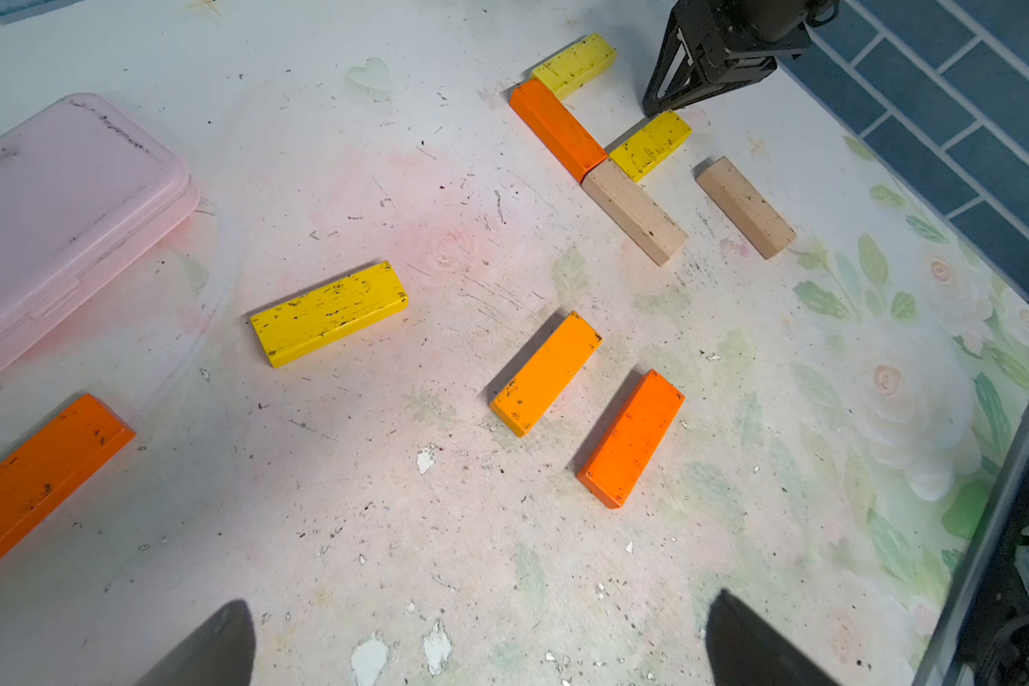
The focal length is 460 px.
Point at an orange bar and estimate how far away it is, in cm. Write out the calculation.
Location: (533, 101)
Opposite edges: (520, 86), (593, 168)
Apparent size = sqrt((593 - 520)^2 + (168 - 86)^2) = 110 px
Physical size: about 8.5 cm
Depth = focal length * physical size / apparent size = 460 * 8.5 / 110 = 35.5 cm
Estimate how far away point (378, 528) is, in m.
0.257
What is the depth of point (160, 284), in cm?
27.5
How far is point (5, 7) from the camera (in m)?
0.331
